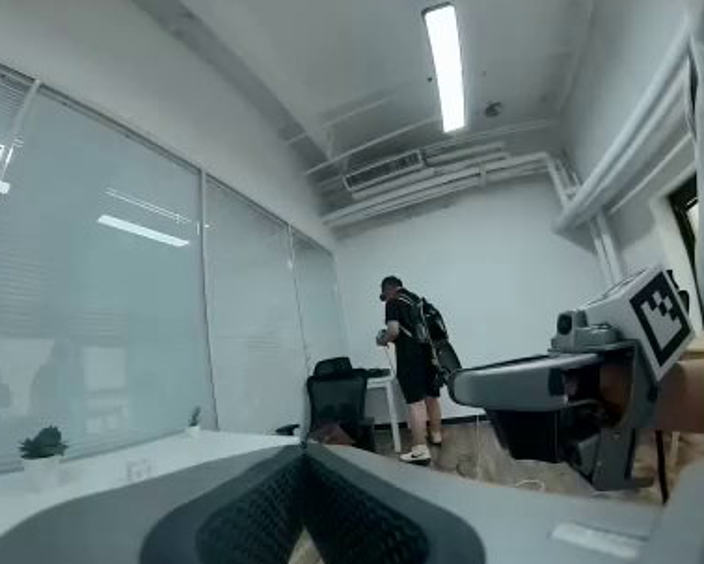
* **the person located at x=416, y=363 to the surface at x=369, y=192 straight line:** 193 cm
* **the surface at x=252, y=134 to the surface at x=423, y=389 straight line:** 272 cm
* **the surface at x=520, y=95 to the surface at x=256, y=125 straight line:** 272 cm
* **the surface at x=310, y=304 to the surface at x=239, y=252 straight line:** 99 cm
* **the person located at x=416, y=363 observed depth:** 237 cm
* **the surface at x=252, y=134 depth from viewpoint:** 228 cm
